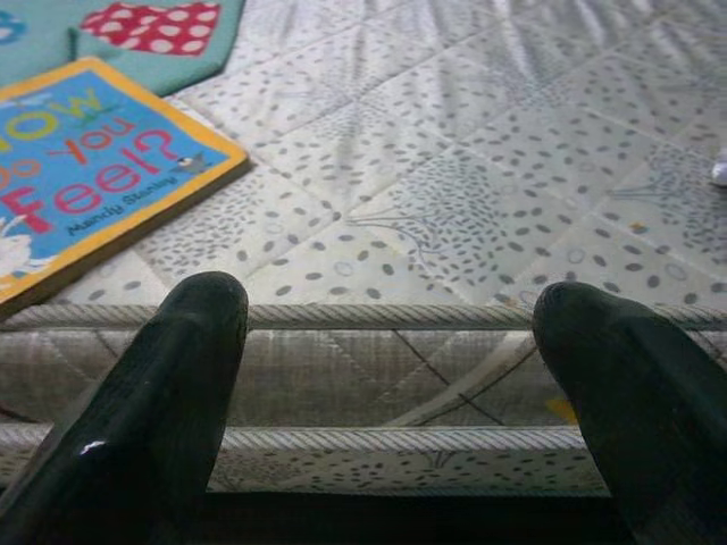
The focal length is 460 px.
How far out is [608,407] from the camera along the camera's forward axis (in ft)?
0.25

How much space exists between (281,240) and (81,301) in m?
0.11

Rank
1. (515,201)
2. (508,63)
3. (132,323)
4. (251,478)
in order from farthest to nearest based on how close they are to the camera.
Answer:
(508,63) → (251,478) → (515,201) → (132,323)

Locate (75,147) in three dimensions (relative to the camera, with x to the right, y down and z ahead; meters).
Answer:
(-0.195, -0.085, 0.311)

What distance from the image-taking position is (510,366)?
23.1cm

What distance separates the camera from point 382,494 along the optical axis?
36.7 cm

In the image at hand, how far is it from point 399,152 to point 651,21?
33.7cm

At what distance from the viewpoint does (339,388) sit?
0.778ft

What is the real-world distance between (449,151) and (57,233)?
0.25 meters

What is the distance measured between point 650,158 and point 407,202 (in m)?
0.17

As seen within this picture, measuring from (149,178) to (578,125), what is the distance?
11.92 inches

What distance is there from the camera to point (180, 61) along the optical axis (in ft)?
1.31

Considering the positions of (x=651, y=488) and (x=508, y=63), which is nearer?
(x=651, y=488)

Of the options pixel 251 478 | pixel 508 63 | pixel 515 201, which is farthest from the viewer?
pixel 508 63

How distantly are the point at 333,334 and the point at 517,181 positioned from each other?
16.1 cm

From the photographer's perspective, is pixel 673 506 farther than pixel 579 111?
No

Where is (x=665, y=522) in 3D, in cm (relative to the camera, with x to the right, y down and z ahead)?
(4.2, 3.5, 6.4)

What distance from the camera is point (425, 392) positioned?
237 millimetres

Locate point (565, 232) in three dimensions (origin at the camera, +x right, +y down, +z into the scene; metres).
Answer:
(0.118, -0.024, 0.268)

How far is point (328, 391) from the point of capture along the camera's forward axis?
23.8 centimetres

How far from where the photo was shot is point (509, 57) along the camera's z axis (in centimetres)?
40.7

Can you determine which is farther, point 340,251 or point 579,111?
point 579,111

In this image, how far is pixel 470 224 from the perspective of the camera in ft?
0.90
